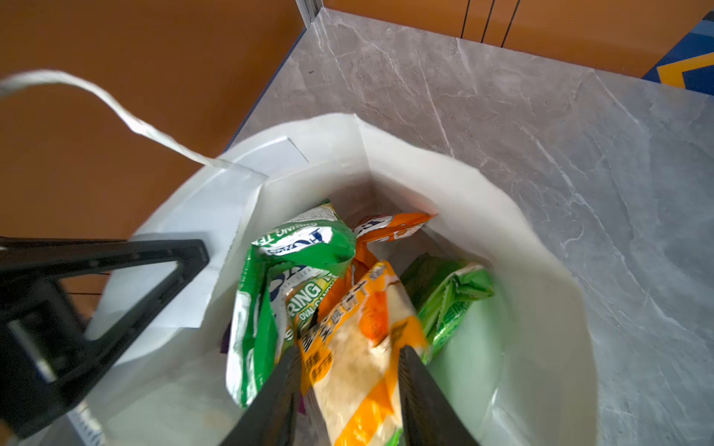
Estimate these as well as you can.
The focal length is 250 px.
Looking through the camera, the green-white packet near (x=267, y=309) is about 5.3 inches away.
Measured from the camera, point (x=493, y=130) is 15.5 inches away.
Judging by eye, the blurred yellow-orange packet near (x=359, y=366) is 5.1 inches from the camera.
Measured from the camera, point (x=451, y=38) sits behind point (x=375, y=343) by 13.0 inches.
For point (x=276, y=322) versus point (x=589, y=376), the deeper object is point (x=276, y=322).
Seen from the camera, point (x=89, y=354) lies at a depth of 4.3 inches.
The camera sees point (x=103, y=363) at a depth of 4.4 inches.
